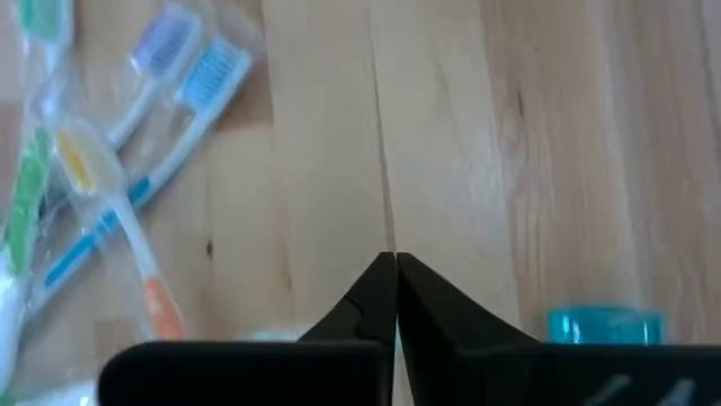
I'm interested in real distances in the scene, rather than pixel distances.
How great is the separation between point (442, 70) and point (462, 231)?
0.063 m

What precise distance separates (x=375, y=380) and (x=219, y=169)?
0.135m

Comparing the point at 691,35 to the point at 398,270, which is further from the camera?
the point at 691,35

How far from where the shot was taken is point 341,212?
0.479ft

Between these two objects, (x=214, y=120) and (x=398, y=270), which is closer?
(x=398, y=270)

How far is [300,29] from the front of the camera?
150mm

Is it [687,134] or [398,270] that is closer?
[398,270]

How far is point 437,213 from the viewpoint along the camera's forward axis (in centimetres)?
14.2

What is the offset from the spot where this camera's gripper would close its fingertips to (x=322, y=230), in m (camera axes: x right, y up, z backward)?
(-0.026, 0.008, -0.038)

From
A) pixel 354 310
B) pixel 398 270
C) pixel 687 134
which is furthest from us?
pixel 687 134

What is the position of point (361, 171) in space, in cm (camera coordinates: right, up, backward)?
(0.0, 1.3, -14.6)

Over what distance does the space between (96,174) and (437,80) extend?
14.9 cm

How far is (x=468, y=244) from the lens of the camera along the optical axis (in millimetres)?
140

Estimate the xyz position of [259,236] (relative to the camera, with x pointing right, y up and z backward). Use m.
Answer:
(-0.041, -0.013, -0.150)

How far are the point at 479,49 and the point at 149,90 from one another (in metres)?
0.136

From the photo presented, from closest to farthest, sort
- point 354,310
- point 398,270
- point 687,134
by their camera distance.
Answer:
point 354,310 → point 398,270 → point 687,134

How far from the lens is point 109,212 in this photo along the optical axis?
0.499 ft

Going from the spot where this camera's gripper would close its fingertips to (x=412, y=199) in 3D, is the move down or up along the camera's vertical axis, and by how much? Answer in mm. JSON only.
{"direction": "up", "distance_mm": 21}

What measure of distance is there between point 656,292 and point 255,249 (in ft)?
0.500

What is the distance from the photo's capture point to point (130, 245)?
0.510 feet

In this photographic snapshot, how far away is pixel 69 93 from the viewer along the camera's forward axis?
0.161 metres

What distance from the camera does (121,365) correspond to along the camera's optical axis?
0.117ft

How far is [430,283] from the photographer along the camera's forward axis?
0.273 ft

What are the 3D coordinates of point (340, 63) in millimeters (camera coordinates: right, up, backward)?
(-8, 57, -148)

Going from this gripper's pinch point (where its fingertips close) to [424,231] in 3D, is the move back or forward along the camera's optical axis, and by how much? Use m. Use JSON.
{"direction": "forward", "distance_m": 0.033}

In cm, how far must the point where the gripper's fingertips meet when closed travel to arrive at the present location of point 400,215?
3.7

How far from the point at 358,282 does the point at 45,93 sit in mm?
175
